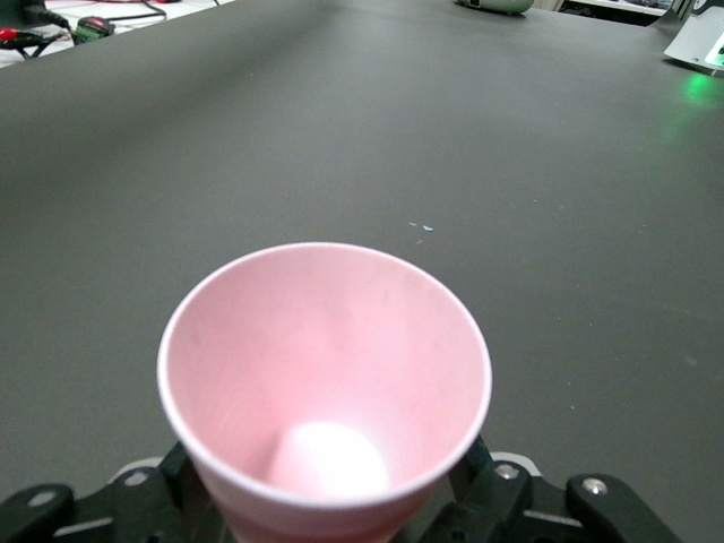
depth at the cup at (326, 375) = 0.156 m
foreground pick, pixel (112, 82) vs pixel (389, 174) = pixel (389, 174)
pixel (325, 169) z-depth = 0.346 m
